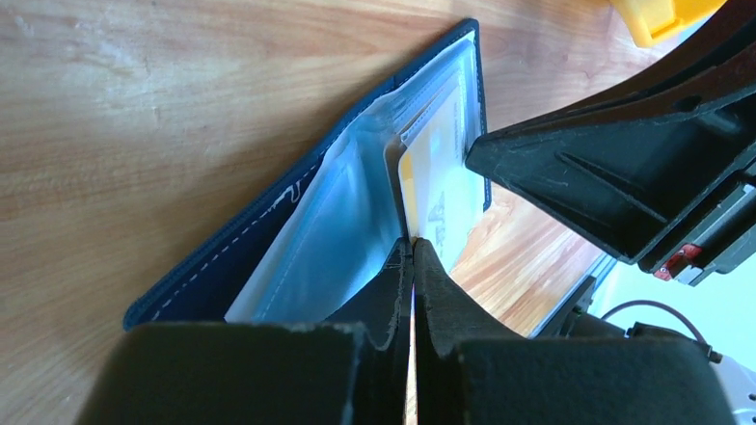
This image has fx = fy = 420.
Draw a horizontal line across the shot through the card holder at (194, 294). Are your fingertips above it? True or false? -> true
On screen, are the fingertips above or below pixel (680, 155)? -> below
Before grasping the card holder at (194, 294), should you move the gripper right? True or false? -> false
